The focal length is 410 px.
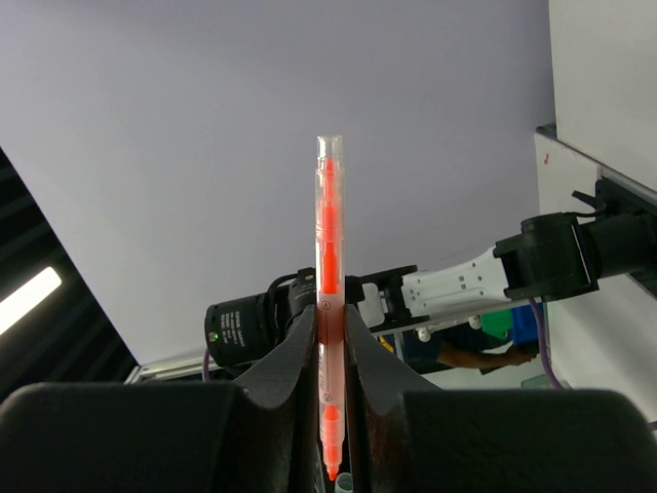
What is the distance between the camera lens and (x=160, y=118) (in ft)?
2.21

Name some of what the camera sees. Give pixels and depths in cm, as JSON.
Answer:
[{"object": "orange marker", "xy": [329, 257], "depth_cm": 12.7}]

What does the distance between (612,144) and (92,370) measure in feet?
8.82

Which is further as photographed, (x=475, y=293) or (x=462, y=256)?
(x=462, y=256)

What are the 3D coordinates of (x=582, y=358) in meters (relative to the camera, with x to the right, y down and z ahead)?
(0.434, 0.188, 0.706)

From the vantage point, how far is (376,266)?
0.79m

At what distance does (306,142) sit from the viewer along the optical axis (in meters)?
0.68

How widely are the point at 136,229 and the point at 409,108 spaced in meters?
0.56

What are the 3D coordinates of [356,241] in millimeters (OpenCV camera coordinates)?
(38, -21, 766)

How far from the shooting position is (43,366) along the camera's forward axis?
2039mm

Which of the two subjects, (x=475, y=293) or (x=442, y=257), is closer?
(x=475, y=293)

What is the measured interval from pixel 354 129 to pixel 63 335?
227.5cm

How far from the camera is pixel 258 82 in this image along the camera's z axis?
63.7 centimetres

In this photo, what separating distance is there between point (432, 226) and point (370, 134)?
20.5cm

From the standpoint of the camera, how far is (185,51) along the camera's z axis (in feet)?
2.04

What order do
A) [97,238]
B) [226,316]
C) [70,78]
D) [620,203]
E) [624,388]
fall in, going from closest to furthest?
[226,316]
[620,203]
[624,388]
[70,78]
[97,238]

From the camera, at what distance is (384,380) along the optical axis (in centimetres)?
7.7

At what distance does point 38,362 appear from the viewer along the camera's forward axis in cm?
202.0
